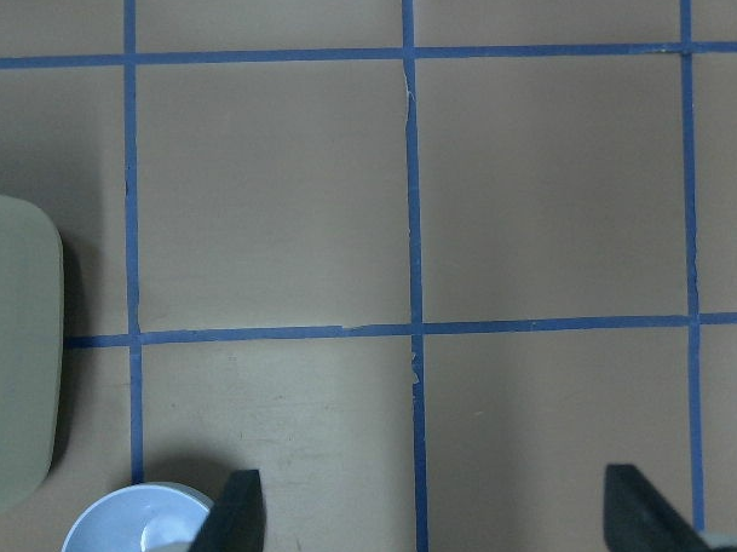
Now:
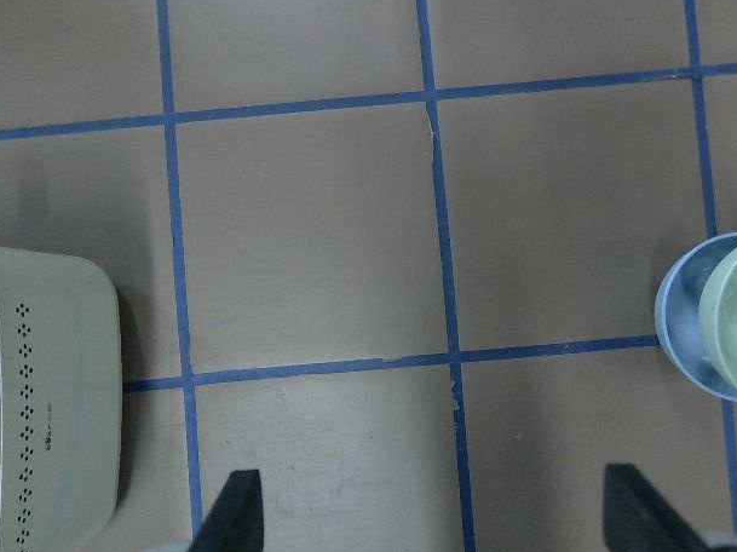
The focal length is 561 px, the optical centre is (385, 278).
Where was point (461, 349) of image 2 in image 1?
[424, 320]
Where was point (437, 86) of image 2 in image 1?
[416, 44]
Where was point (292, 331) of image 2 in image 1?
[248, 292]
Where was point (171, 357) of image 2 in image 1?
[118, 313]
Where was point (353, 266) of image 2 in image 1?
[317, 228]
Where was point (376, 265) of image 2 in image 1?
[342, 228]
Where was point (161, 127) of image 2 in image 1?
[120, 67]
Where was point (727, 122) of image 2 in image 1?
[714, 102]
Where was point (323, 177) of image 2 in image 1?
[290, 132]
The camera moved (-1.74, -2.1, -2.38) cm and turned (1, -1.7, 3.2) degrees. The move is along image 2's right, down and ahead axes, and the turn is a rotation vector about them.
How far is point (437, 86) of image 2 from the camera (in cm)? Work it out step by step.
Same point in image 1: (416, 44)
Lens distortion: small
Corrected for the turn = (416, 44) rotated by (-1, 1.7, -3.2) degrees = (420, 53)
Disparity in y = 53 - 86 = -33 px
Pixels from centre = 53 - 278 = -225 px
Depth = (focal length * move down - pixels from centre * move ahead) / disparity = (561 * (-2.1) - (-225) * (-2.38)) / (-33) = (-1178.1 - 535.5) / (-33) = -1713.6 / (-33) = 51.9 cm
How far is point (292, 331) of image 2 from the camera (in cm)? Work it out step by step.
Same point in image 1: (248, 292)
Lens distortion: small
Corrected for the turn = (248, 292) rotated by (-1, 1.7, -3.2) degrees = (267, 309)
Disparity in x = 267 - 292 = -25 px
Pixels from centre = 267 - 385 = -118 px
Depth = (focal length * move right - pixels from centre * move ahead) / disparity = (561 * (-1.74) - (-118) * (-2.38)) / (-25) = (-976.14 - 280.84) / (-25) = -1256.98 / (-25) = 50.3 cm
